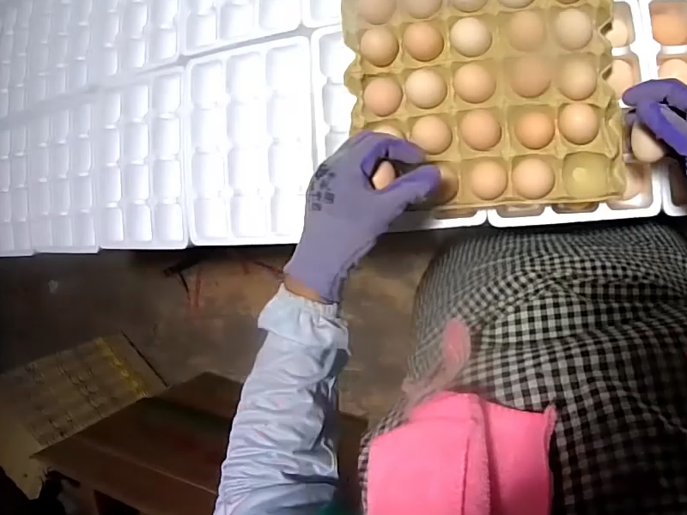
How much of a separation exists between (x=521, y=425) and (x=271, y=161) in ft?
1.52

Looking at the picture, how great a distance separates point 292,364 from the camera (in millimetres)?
402

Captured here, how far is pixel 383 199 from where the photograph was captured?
0.42m

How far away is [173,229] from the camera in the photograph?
685 millimetres

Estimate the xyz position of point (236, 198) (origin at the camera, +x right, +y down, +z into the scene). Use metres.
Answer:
(-0.135, -0.072, 0.648)

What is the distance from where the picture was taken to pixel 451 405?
0.780 feet

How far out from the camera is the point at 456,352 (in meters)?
0.30

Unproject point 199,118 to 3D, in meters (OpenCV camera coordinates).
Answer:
(-0.193, -0.176, 0.656)

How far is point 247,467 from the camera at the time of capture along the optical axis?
0.38 m

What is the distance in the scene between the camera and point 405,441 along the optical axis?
23.9cm

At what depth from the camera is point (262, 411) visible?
0.40 metres

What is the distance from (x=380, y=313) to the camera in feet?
4.67

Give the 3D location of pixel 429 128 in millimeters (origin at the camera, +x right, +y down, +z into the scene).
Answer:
(83, -128, 505)
